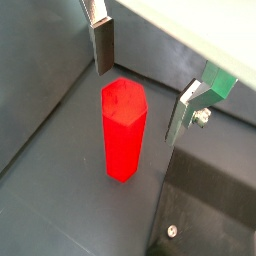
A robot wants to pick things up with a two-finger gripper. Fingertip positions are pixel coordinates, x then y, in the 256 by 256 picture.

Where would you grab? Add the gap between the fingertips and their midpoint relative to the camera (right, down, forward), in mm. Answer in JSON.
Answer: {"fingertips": [[92, 121], [152, 126]], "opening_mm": 70, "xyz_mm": [-2, -4, 184]}

